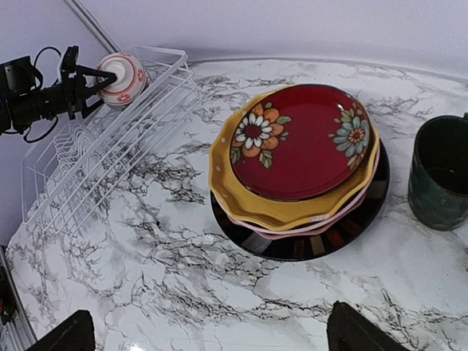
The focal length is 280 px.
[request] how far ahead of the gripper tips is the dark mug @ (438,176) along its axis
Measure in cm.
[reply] approximately 15.3 cm
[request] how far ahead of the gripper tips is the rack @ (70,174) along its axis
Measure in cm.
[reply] approximately 31.7 cm
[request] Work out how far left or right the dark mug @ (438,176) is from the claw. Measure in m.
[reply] right: 0.261 m
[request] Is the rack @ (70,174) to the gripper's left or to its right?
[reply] left
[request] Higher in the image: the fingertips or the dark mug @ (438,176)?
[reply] the dark mug @ (438,176)
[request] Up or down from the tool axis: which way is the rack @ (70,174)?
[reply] down
